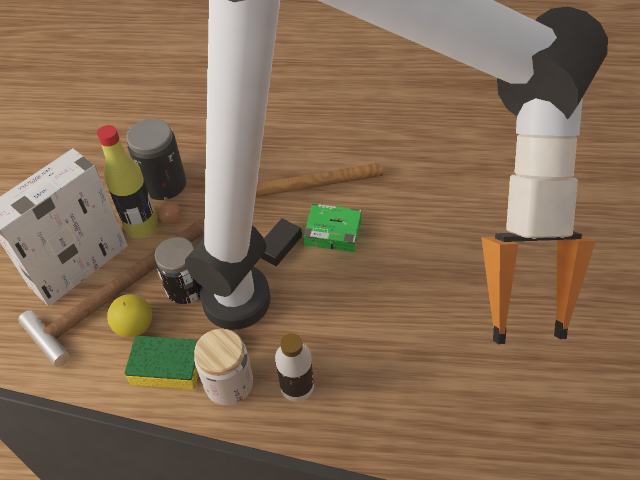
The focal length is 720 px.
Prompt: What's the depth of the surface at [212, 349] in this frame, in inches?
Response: 39.5 in

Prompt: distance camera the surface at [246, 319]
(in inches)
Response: 44.3 in

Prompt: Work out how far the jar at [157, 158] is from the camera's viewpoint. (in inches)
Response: 48.4 in

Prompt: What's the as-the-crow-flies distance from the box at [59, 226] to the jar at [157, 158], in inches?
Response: 8.3 in

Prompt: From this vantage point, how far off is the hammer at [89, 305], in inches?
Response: 45.5 in

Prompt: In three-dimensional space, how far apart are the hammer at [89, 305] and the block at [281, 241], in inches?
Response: 13.0 in

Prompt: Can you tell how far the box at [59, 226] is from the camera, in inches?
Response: 43.5 in

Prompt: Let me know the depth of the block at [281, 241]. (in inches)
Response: 48.0 in

